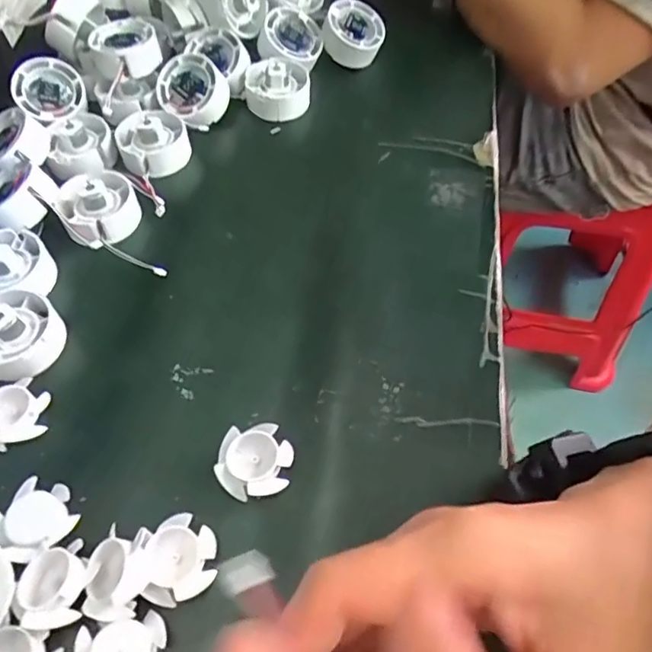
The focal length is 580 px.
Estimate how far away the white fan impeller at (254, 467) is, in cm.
31.4
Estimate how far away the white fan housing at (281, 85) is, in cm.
48.7
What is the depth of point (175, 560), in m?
0.278
